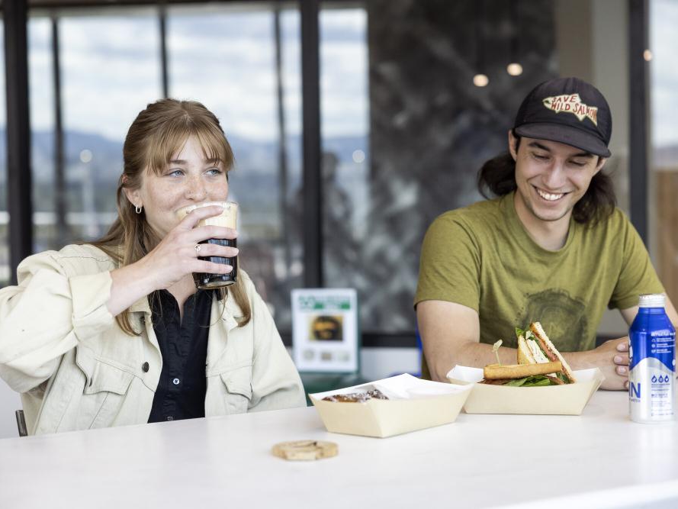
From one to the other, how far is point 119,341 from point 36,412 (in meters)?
0.24

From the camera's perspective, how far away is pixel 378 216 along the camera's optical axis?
4.73 meters

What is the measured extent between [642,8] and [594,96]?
1.99 metres

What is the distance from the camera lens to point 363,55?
488cm

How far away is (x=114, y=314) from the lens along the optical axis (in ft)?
4.96

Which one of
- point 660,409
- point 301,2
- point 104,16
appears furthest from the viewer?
point 104,16

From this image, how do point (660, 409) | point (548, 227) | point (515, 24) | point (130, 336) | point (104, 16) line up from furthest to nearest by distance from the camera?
point (104, 16) → point (515, 24) → point (548, 227) → point (130, 336) → point (660, 409)

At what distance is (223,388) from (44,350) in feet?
1.57

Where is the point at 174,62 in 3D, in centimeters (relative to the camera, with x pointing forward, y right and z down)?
(558, -114, -133)

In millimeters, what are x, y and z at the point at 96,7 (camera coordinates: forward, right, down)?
(5534, -1671, -1702)

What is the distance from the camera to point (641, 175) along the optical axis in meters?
3.72

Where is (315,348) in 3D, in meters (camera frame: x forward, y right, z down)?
(3.67, -0.11, 0.43)

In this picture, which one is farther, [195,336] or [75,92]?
[75,92]

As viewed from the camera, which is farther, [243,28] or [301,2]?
[243,28]

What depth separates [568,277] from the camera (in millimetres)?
2213

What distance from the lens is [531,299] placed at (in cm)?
218

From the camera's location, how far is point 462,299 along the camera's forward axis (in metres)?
2.05

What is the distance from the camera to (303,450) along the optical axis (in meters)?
1.20

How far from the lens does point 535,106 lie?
2.11 meters

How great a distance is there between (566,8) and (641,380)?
3511 mm

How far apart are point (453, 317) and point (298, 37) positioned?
2332 millimetres

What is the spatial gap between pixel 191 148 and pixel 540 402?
37.9 inches
